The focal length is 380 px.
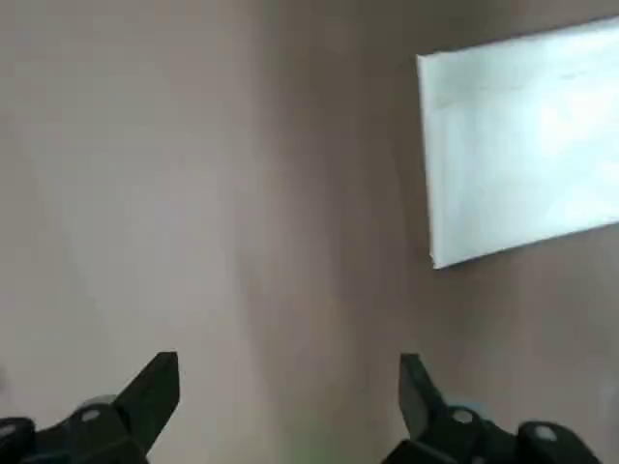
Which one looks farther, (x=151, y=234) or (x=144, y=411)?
(x=151, y=234)

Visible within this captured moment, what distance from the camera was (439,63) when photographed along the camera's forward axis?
42.1 cm

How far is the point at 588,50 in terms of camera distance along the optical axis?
1.427 feet

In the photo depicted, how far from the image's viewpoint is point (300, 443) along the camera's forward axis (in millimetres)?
586

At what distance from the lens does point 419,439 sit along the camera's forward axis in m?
0.09

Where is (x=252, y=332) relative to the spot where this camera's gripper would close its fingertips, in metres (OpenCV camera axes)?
(-0.071, 0.078, 0.352)

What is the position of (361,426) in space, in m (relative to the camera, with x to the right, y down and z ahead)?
(0.079, 0.301, 0.592)

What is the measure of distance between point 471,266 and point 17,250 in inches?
22.39

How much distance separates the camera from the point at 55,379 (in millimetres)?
487

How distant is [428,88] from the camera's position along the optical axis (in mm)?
430

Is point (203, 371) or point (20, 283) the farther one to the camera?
point (203, 371)

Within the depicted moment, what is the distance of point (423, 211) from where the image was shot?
484mm

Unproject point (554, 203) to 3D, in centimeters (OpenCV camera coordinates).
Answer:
(32.6, -4.5, 49.8)

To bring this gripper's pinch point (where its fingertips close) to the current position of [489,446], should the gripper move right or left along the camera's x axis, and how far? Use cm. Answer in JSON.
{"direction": "right", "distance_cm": 5.2}

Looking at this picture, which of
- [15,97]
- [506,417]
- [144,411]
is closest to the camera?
[144,411]

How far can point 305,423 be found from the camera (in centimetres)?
57.4

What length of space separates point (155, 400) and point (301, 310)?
0.39m

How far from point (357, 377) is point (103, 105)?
1.577ft

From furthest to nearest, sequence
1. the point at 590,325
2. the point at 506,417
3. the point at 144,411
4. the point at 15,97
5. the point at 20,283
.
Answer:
the point at 506,417 → the point at 590,325 → the point at 20,283 → the point at 15,97 → the point at 144,411

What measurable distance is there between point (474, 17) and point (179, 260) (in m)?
0.44

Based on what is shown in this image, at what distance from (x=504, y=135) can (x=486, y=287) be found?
0.21 meters

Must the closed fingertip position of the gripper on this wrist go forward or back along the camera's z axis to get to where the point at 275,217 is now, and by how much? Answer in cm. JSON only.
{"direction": "forward", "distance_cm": 30.3}

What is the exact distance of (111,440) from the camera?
8.4 cm

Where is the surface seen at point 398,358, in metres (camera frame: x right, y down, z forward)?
(0.131, 0.180, 0.558)

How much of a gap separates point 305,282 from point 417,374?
377 mm

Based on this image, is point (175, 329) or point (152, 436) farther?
point (175, 329)

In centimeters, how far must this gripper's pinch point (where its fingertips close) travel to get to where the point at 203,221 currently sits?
32.4
